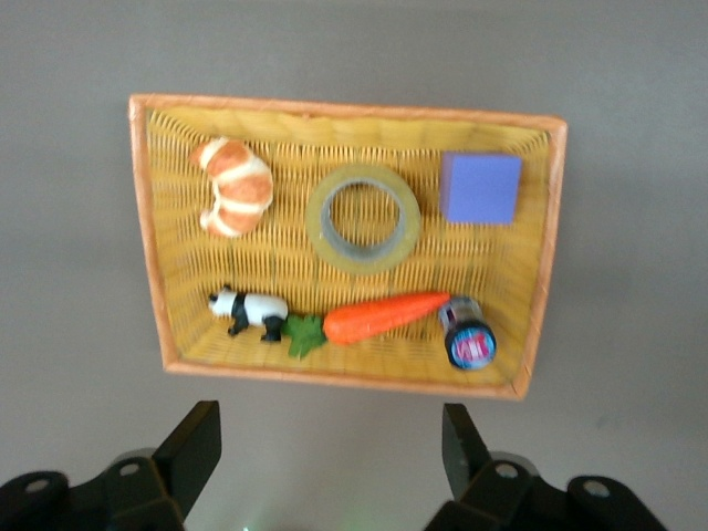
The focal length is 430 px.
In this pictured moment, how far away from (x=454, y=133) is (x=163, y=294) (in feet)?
1.104

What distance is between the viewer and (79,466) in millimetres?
595

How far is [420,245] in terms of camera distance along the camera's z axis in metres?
0.474

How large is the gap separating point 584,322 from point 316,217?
0.333 metres

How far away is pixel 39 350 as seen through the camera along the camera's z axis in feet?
1.777

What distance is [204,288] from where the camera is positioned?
49.3cm

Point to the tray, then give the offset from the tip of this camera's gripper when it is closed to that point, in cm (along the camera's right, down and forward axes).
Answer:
[344,107], offset (-0.1, -20.6, 21.5)

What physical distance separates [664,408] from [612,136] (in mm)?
343

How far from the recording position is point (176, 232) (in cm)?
45.4

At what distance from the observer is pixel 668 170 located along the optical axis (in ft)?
1.451

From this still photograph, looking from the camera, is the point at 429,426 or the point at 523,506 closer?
the point at 523,506

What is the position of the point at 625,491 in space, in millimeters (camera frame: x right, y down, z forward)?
(63, 52, 99)

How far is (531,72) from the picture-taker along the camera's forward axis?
42.0 centimetres

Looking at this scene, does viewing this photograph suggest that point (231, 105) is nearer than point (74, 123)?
Yes

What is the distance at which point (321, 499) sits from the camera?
594 millimetres

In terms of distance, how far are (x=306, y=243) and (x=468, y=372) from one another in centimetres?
22.7

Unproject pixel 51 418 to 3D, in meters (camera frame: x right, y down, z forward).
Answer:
(-0.413, 0.200, 0.573)

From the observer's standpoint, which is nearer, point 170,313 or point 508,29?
point 508,29
